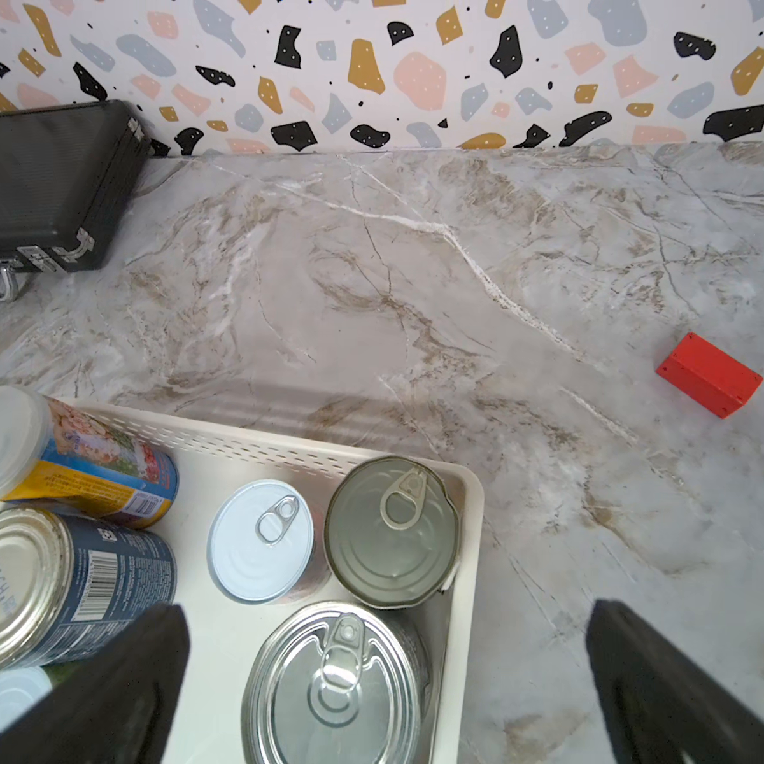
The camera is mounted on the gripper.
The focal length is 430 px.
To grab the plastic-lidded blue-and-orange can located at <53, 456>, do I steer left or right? For alignment with the plastic-lidded blue-and-orange can located at <53, 456>, the direction of travel is left.
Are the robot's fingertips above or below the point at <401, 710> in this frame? In the frame, the robot's fingertips are above the point at <401, 710>.
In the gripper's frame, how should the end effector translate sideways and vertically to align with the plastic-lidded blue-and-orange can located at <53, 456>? The sideways and vertical offset from the gripper's axis to the plastic-lidded blue-and-orange can located at <53, 456> is 20.6 centimeters to the left and 6.7 centimeters down.
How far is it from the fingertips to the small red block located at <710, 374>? The distance from the fingertips to the small red block located at <710, 374> is 33.6 centimeters.
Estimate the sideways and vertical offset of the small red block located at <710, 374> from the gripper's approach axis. The in-plane displacement from the gripper axis to the small red block located at <710, 374> amounts to 23.9 centimeters to the right and 5.4 centimeters down.
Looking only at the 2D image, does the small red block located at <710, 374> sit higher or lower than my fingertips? In the 2D image, the small red block located at <710, 374> appears higher than the fingertips.
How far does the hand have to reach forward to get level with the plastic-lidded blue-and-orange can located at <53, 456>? Only counting the approach direction, the plastic-lidded blue-and-orange can located at <53, 456> is forward of the fingertip plane by 14.9 centimeters.
